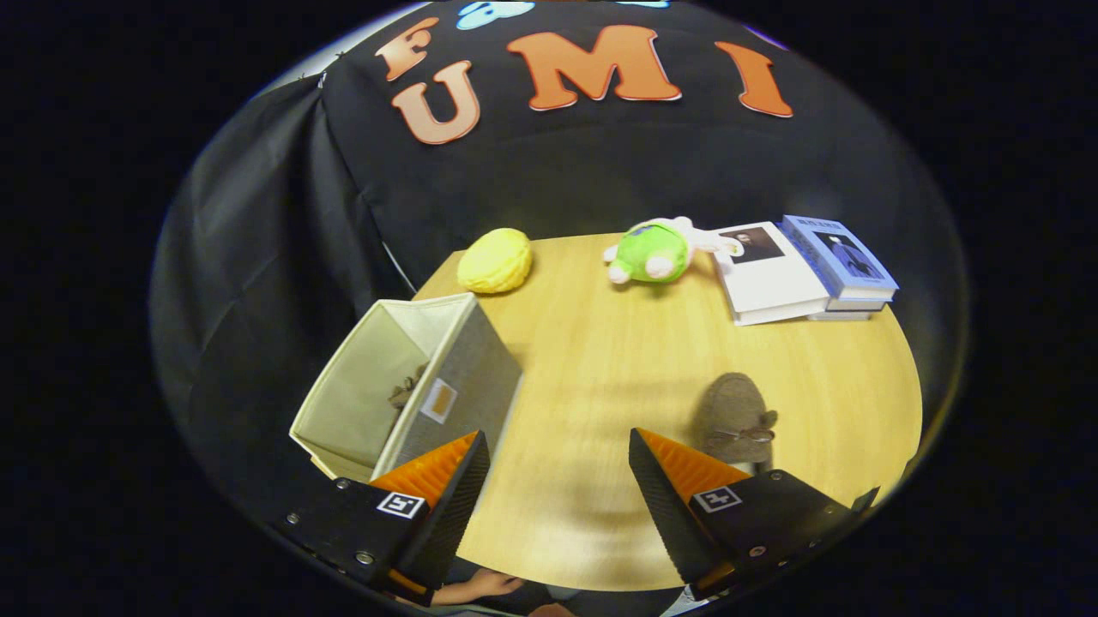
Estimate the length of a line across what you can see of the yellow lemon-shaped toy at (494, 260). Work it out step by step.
Actual size ≈ 14.5 cm
Opposite edges: (460, 260), (531, 260)
Size in pixels = 531 − 460 = 71 px
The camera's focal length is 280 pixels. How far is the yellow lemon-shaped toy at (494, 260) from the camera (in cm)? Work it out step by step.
Depth = focal length × actual size ÷ size in pixels = 280 × 14.5 ÷ 71 = 57.2 cm
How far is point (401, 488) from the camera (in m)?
0.075
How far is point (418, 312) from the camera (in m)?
0.337
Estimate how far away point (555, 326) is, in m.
0.478
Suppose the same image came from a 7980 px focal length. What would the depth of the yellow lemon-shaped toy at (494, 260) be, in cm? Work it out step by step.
Depth = focal length × actual size ÷ size in pixels = 7980 × 14.5 ÷ 71 = 1629.7 cm
